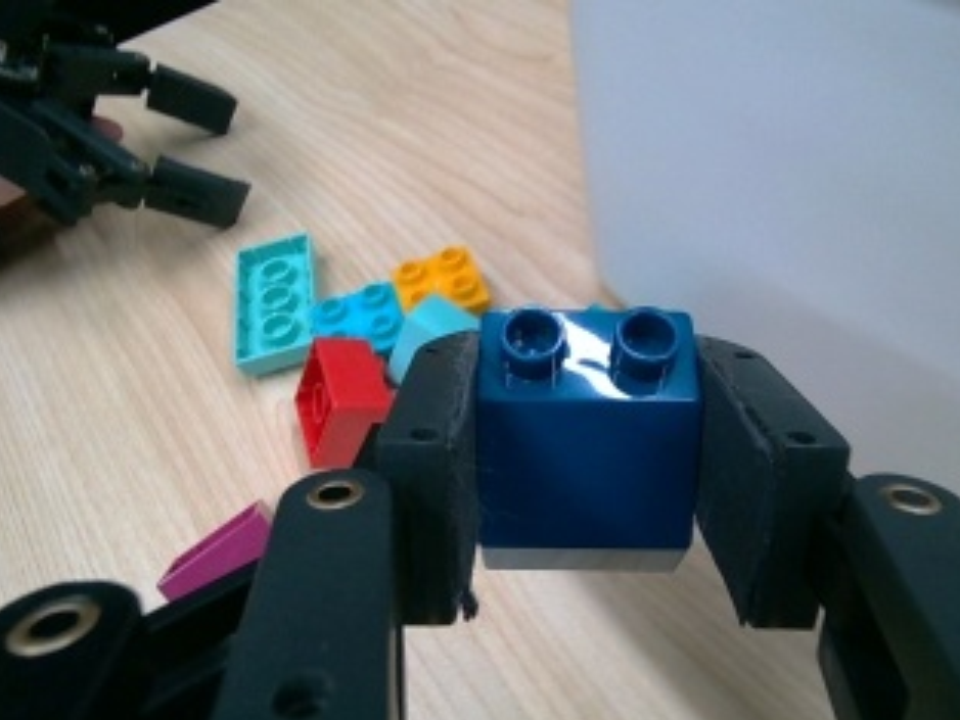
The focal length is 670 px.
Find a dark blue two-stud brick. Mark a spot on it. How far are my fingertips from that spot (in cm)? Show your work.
Where the fingertips would meet: at (581, 406), depth ≈ 11.2 cm
Dark blue two-stud brick: at (584, 421), depth ≈ 9.5 cm
Ahead = object depth - fingertip depth = 9.5 - 11.2 = -1.7 cm
Right of the fingertips ≈ -0.1 cm
Down from the fingertips ≈ 0.1 cm
Distance = √(ahead² + right² + down²) = √((-1.7)² + (-0.1)² + 0.1²) = 1.7 cm
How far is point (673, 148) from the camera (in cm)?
16.5
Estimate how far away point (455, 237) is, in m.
0.291
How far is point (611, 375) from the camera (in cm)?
9.6
